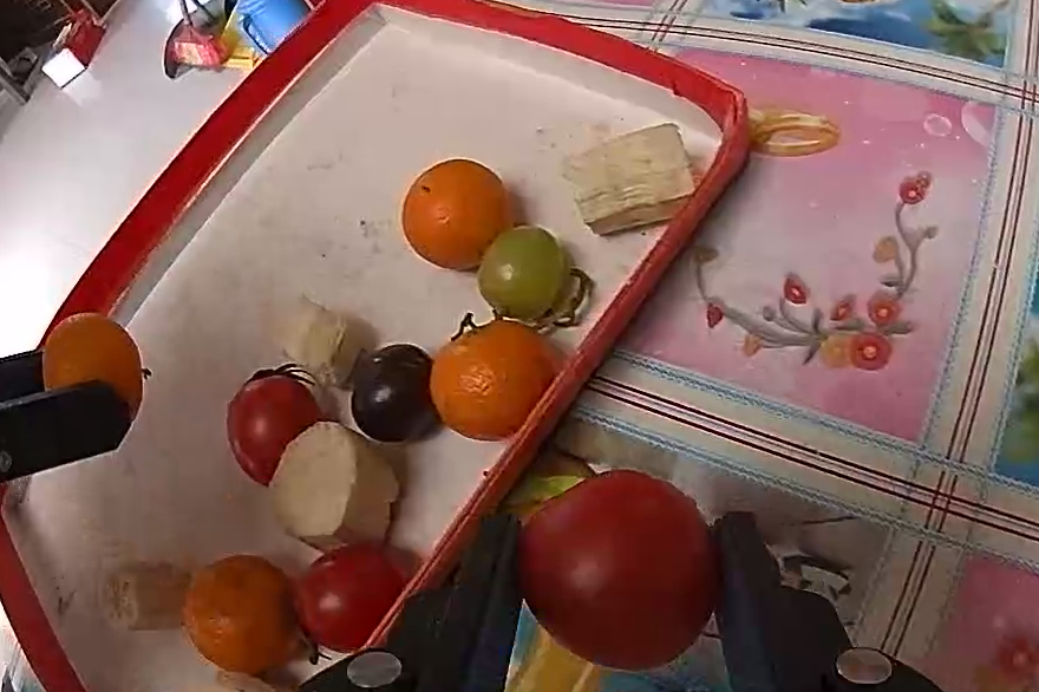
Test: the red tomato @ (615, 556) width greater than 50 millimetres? No.
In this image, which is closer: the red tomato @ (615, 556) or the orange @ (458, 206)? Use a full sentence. In the comparison between the red tomato @ (615, 556) and the orange @ (458, 206), the closer to the camera is the red tomato.
